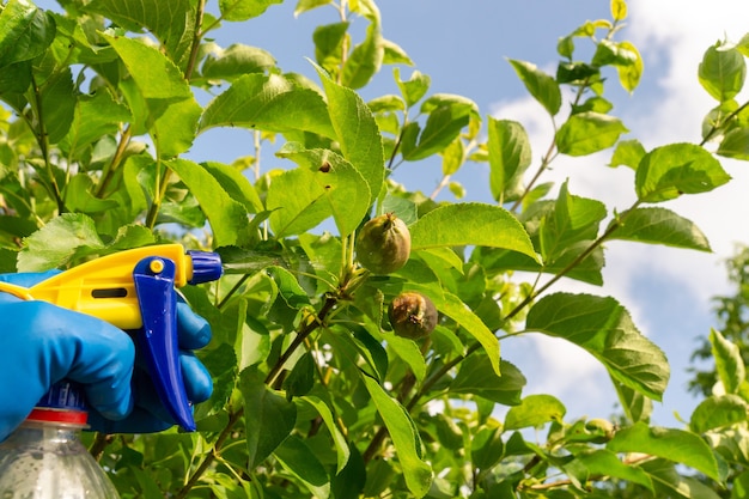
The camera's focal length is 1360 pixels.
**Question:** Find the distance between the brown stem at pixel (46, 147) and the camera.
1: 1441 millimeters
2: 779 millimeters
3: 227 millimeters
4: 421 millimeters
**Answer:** 2

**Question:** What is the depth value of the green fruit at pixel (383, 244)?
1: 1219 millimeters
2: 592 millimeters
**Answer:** 2

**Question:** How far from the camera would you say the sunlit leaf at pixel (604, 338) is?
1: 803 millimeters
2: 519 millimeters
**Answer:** 1

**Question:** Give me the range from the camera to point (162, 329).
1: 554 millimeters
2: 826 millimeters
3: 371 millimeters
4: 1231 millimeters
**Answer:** 1

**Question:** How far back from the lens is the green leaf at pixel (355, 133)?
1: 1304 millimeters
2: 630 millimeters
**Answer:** 2

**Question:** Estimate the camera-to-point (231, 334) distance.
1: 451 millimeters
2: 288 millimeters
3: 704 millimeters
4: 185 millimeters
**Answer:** 3

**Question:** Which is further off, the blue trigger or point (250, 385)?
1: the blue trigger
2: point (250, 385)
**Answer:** 2

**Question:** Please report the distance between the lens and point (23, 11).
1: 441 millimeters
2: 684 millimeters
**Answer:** 2

